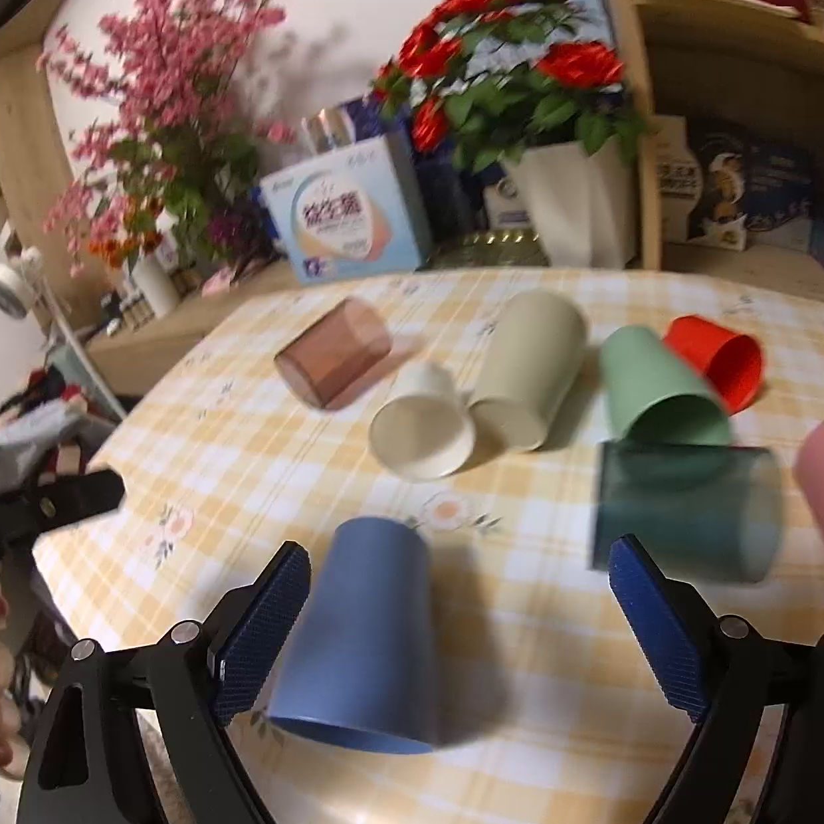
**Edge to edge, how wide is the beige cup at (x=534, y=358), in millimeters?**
62 millimeters

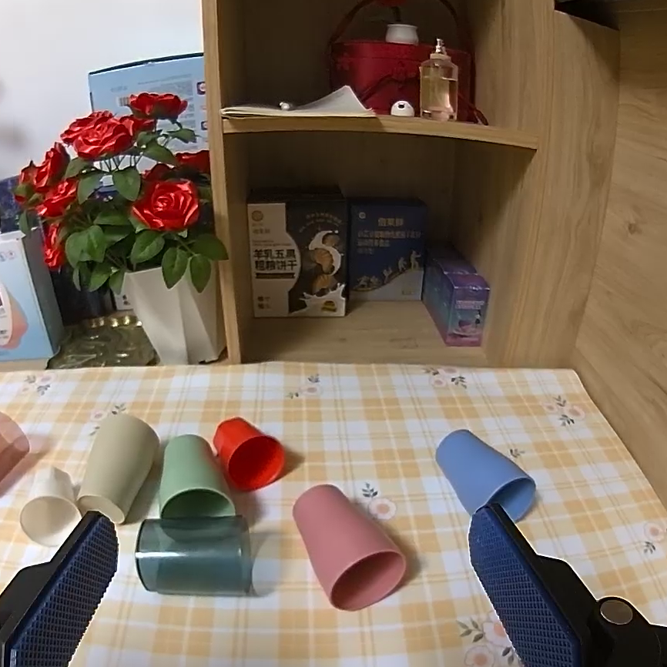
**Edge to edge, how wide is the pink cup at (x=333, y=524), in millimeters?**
64 millimeters

